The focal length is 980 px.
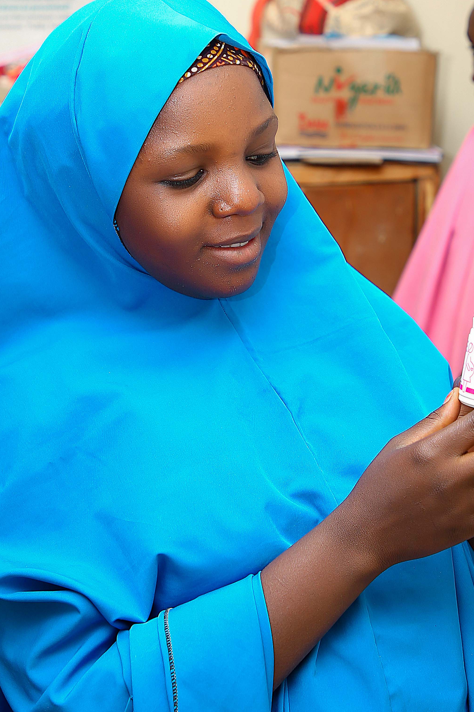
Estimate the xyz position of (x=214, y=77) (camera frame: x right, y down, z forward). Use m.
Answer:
(-0.02, -0.27, 0.93)

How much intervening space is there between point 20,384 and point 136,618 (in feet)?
0.89

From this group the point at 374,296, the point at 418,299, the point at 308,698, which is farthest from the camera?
the point at 418,299

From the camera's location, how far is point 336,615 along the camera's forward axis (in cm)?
92

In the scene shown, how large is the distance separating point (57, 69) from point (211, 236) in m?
0.25

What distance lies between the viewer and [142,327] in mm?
1048

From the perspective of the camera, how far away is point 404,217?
117 inches

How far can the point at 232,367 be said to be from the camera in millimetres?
1050

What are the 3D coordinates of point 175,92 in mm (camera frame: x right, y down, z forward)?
(-58, -251, 924)

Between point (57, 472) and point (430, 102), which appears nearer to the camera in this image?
point (57, 472)

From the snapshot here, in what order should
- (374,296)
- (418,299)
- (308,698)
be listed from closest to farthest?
(308,698)
(374,296)
(418,299)

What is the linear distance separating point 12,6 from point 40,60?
92.7 inches

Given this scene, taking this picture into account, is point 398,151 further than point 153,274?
Yes

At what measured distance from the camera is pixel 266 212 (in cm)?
100

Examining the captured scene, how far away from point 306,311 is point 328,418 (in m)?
0.13

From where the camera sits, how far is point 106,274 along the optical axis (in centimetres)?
104

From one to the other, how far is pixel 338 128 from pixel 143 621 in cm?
219

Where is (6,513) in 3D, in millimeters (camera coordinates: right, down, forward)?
(-230, 156, 997)

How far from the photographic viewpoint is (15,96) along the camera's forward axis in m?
1.10

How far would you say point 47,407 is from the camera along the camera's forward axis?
39.7 inches

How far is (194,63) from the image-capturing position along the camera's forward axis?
934 mm

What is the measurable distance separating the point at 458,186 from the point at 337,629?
6.32ft

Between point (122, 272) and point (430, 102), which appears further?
point (430, 102)
